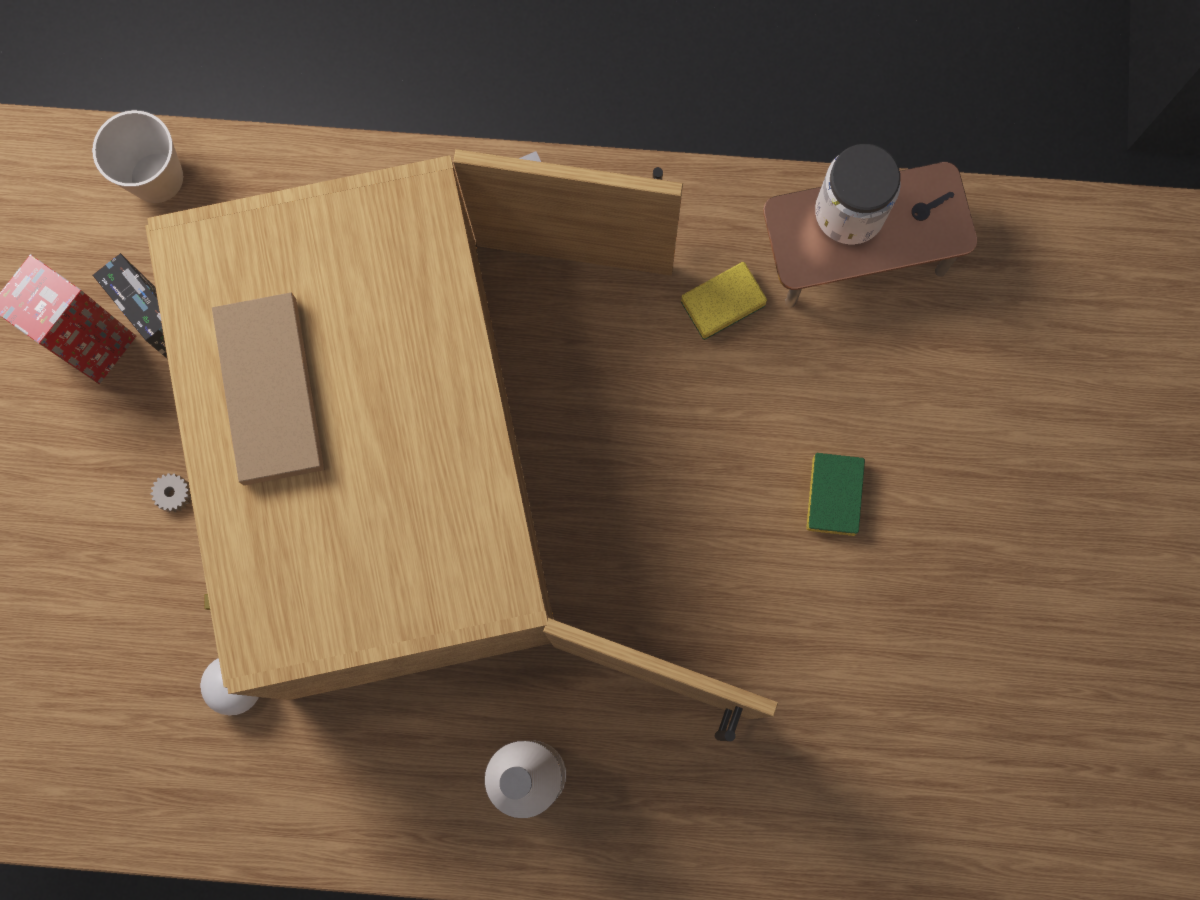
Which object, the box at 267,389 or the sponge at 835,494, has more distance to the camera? sponge
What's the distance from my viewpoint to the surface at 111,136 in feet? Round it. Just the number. 6
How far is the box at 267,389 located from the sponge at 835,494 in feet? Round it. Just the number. 2
